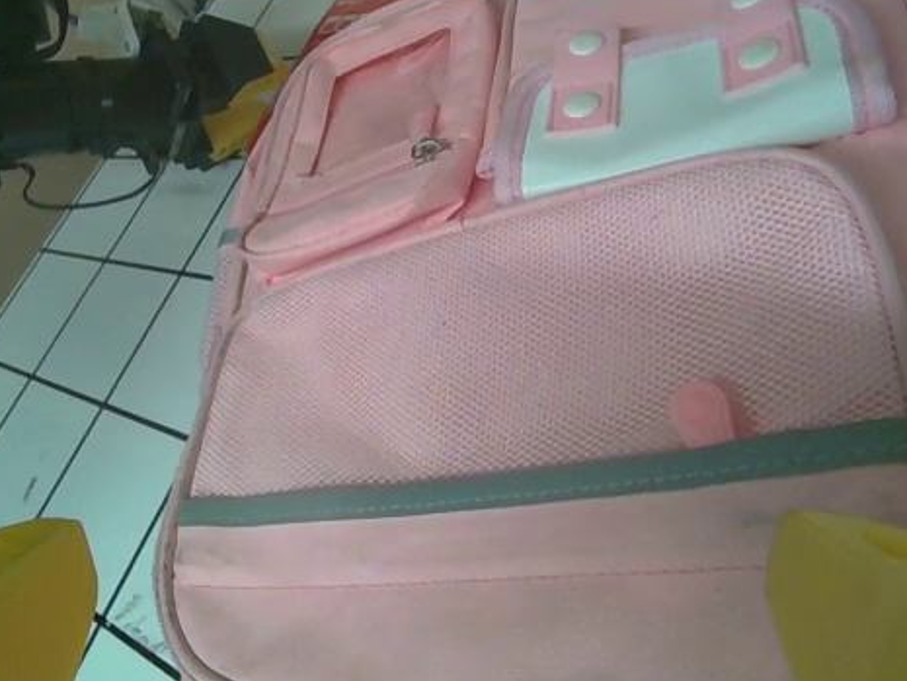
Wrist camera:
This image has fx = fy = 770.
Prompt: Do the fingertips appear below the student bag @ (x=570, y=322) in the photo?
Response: Yes.

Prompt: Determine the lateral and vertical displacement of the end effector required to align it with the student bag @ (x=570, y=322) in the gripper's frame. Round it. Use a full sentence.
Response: To line the gripper up with the student bag @ (x=570, y=322) in its own frame, it should move 4cm right and 4cm down.

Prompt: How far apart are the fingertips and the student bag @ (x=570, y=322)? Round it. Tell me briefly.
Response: Straight-line range from the fingertips to the student bag @ (x=570, y=322): 14cm.

